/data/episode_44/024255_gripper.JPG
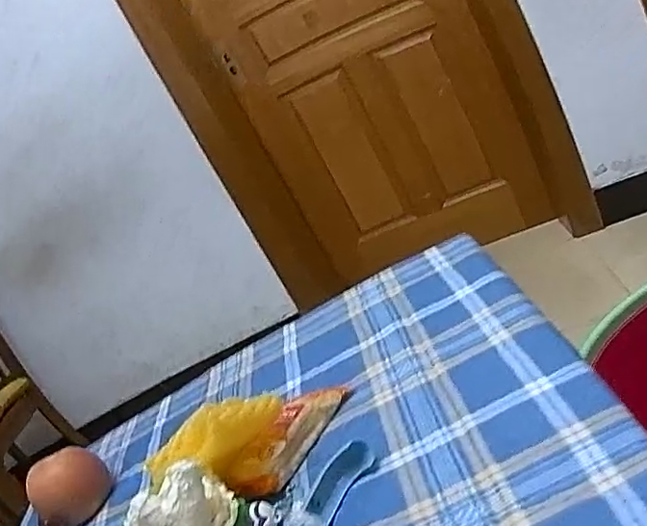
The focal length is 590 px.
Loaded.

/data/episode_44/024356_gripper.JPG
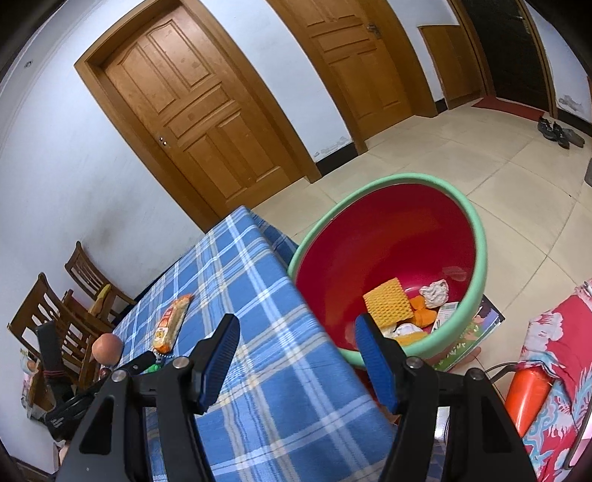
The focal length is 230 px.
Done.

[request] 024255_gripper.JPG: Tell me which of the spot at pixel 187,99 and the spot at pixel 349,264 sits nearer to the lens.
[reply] the spot at pixel 187,99
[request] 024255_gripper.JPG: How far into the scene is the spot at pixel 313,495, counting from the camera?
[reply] ~0.30 m
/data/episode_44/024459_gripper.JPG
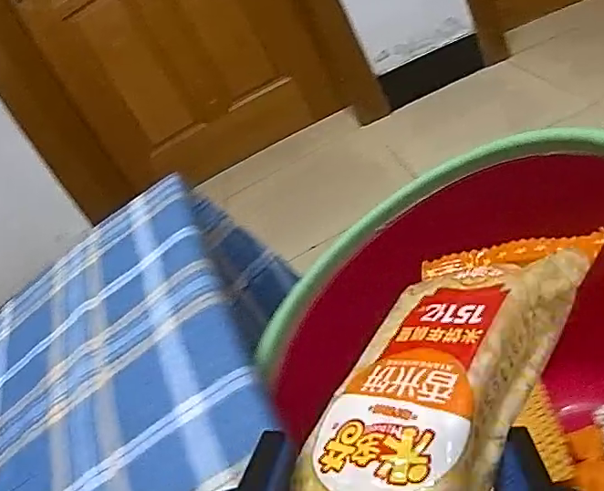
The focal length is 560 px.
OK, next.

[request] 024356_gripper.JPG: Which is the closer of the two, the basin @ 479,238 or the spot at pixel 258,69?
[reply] the basin @ 479,238
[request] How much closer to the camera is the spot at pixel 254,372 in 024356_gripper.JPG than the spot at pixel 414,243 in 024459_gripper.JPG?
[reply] 0.16 m
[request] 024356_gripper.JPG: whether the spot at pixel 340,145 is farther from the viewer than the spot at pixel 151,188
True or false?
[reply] true
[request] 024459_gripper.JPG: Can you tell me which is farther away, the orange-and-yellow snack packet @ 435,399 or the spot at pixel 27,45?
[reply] the spot at pixel 27,45
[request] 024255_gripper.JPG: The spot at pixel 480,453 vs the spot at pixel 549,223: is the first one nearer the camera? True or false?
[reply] true
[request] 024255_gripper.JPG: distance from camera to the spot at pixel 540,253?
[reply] ~1.74 m
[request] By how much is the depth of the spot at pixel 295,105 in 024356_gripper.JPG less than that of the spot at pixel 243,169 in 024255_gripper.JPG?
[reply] 0.39 m
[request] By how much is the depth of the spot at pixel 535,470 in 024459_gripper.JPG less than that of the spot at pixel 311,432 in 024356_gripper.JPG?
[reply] 0.03 m
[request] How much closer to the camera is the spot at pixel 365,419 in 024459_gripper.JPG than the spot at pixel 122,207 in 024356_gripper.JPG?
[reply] 1.26 m
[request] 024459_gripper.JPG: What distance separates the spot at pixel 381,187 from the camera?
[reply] ~1.41 m
